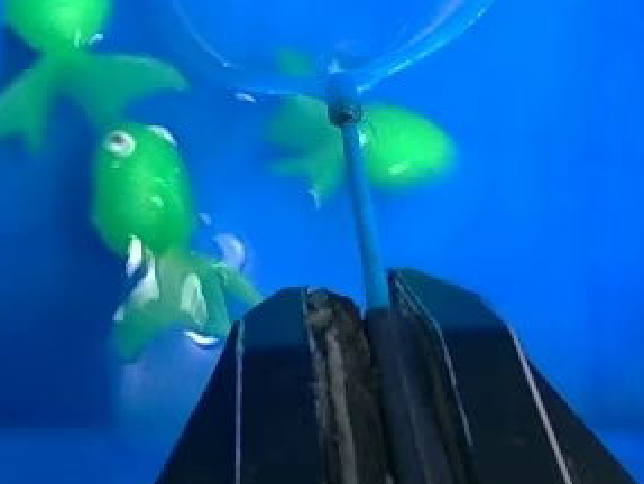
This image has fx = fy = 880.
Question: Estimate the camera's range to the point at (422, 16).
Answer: 7.5 inches.

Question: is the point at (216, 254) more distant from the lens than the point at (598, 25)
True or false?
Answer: False.

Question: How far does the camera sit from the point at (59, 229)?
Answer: 6.0 inches.

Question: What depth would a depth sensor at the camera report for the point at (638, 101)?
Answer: 8.4 inches.

